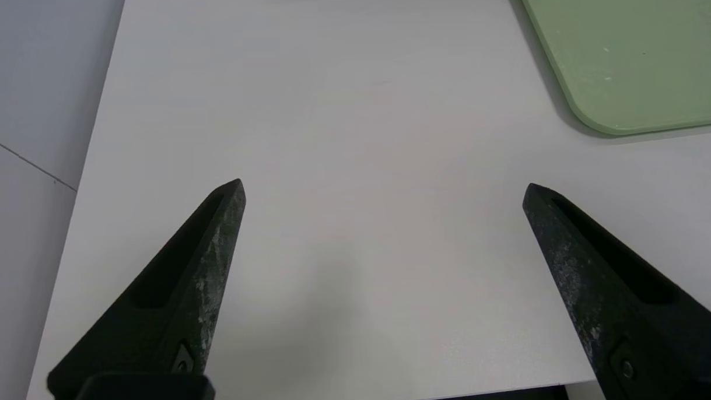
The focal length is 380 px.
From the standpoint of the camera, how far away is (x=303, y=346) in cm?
25.0

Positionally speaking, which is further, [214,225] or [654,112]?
[654,112]

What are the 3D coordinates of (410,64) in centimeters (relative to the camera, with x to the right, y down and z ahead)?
(5.2, -12.6, 35.2)

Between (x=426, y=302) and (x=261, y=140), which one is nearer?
(x=426, y=302)

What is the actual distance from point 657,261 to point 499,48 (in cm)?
22.1

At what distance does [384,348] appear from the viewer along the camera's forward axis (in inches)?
9.66

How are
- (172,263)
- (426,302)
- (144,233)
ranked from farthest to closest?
1. (144,233)
2. (426,302)
3. (172,263)

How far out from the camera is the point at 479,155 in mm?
304

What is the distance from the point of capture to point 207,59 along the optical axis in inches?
14.81

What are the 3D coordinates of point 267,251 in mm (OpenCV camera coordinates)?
(-66, 38, 282)

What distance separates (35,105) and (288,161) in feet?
0.69

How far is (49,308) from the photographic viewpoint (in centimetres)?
27.4

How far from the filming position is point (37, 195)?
0.29m

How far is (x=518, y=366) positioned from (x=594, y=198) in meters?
0.14

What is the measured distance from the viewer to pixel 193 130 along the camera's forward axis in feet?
1.11

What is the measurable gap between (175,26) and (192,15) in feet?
0.07

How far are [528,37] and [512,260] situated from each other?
8.82 inches

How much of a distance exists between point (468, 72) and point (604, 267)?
0.963 feet

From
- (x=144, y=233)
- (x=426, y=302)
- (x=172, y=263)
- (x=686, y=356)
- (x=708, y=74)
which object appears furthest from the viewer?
(x=708, y=74)

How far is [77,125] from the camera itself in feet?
1.15

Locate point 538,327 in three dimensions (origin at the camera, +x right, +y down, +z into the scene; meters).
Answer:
(0.120, 0.083, 0.244)

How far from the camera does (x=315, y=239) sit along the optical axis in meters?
0.28

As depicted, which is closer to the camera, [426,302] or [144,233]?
[426,302]
